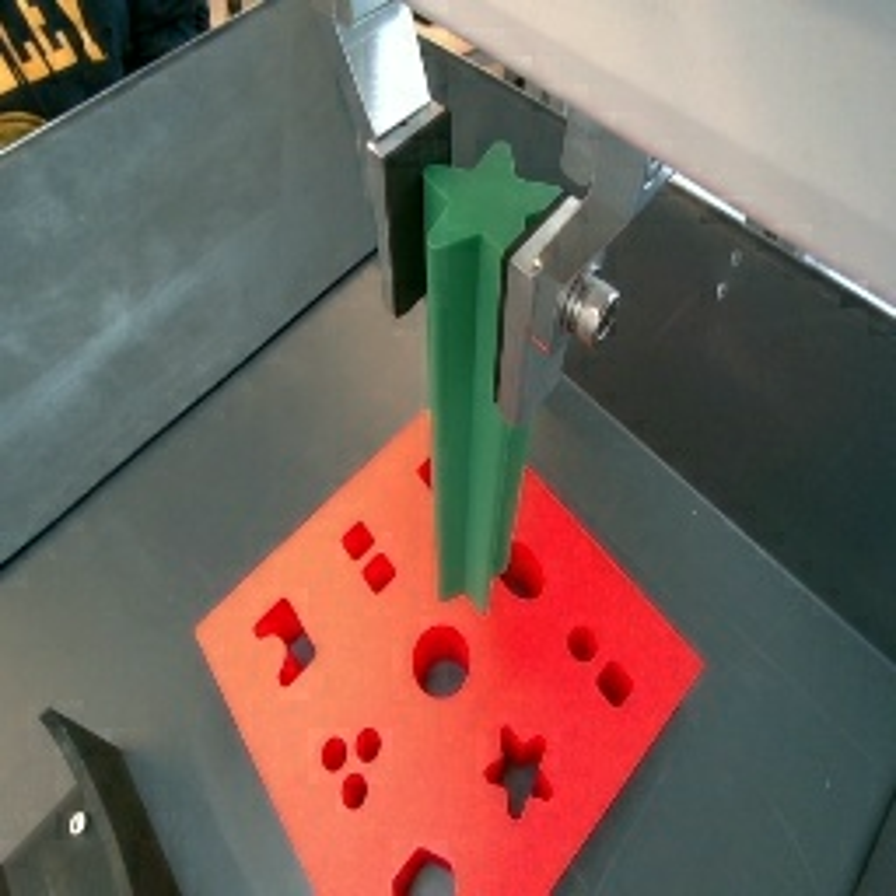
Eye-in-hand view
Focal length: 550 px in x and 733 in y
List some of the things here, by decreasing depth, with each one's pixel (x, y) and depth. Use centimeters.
black plastic bracket: [99, 841], 34.4 cm
red shape sorter board: [393, 729], 32.0 cm

